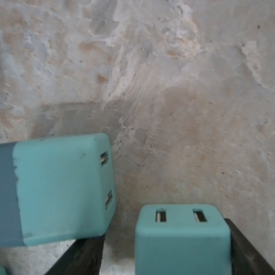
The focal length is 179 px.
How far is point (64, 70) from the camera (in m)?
0.10
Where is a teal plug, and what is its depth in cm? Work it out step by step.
Location: (182, 240)
Edge pixels: (135, 239), (230, 239)
Apparent size = 230 - 135 = 95 px
Real size ~ 4.0 cm
Distance = focal length * real size / apparent size = 179 * 4.0 / 95 = 7.5 cm
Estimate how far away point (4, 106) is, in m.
0.10
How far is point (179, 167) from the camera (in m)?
0.10
